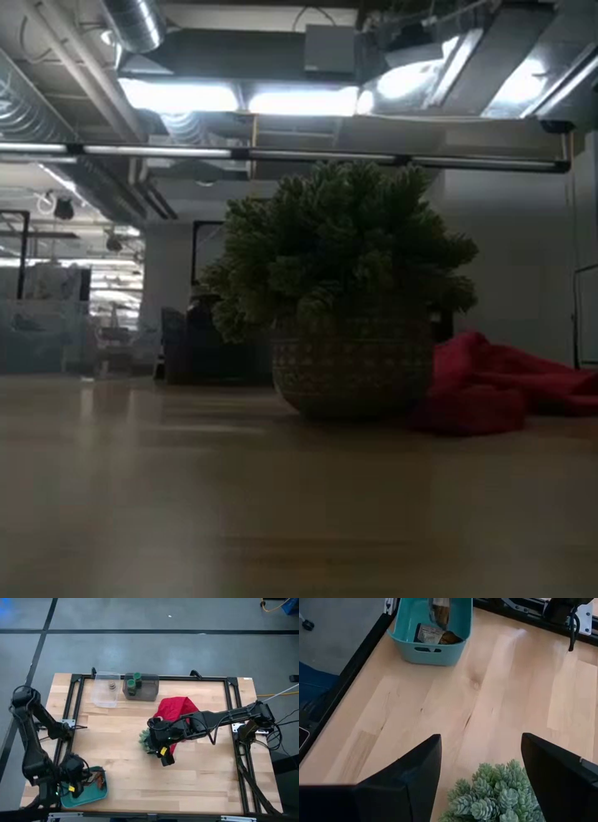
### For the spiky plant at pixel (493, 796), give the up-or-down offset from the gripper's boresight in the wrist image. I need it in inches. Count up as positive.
-4.4

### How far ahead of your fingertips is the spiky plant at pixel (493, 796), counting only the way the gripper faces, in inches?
3.1

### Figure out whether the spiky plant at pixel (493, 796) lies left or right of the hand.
right

